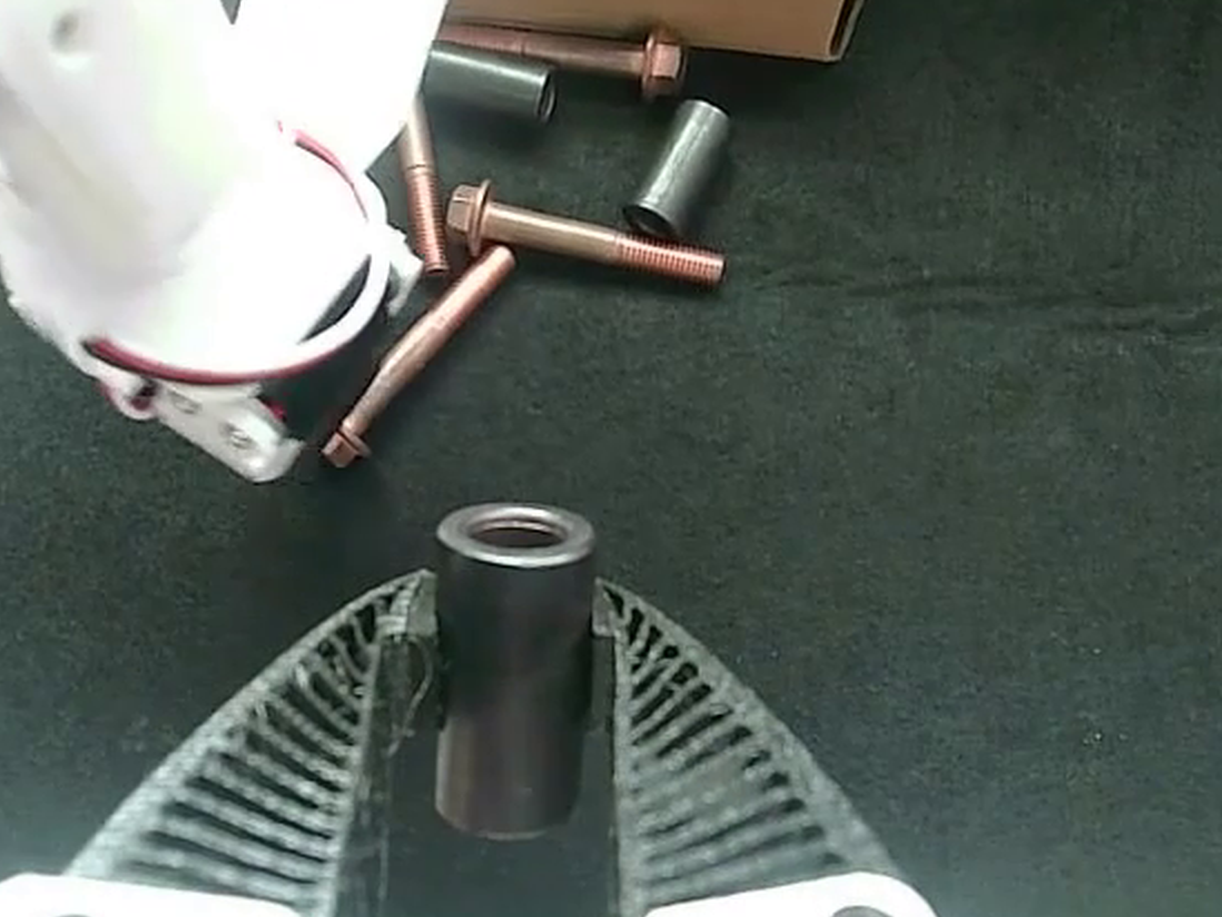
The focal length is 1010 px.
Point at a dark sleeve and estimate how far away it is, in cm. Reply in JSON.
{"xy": [515, 688], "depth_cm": 11.8}
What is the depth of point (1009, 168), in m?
0.271
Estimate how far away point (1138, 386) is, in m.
0.253
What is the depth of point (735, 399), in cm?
26.7
